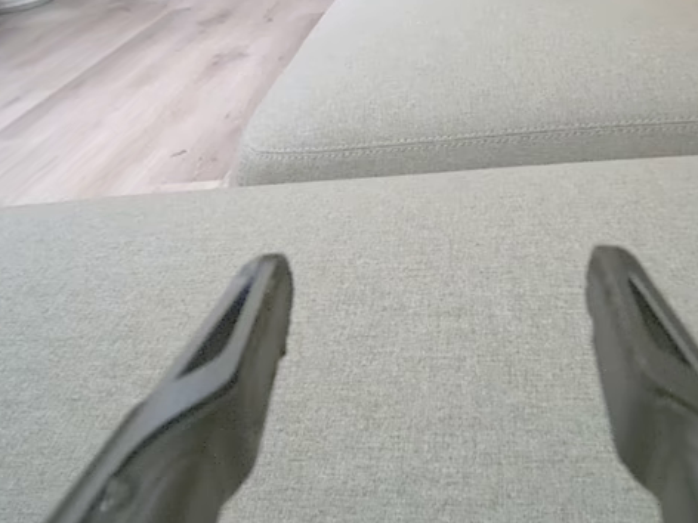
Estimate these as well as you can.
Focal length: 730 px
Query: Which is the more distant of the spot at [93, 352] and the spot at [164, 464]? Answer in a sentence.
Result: Given the spot at [93, 352] and the spot at [164, 464], the farther one from the lens is the spot at [93, 352].
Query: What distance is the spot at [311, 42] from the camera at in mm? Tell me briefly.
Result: The depth of the spot at [311, 42] is 925 millimeters.
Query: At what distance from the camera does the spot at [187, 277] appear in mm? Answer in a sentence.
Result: Relative to the camera, the spot at [187, 277] sits at a depth of 429 millimeters.
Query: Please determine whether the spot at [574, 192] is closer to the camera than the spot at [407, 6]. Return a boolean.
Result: True
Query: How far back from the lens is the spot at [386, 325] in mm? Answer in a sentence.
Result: Judging by eye, the spot at [386, 325] is 354 millimeters from the camera.
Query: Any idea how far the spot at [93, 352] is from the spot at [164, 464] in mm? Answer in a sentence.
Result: A straight line from the spot at [93, 352] to the spot at [164, 464] would be 328 millimeters long.
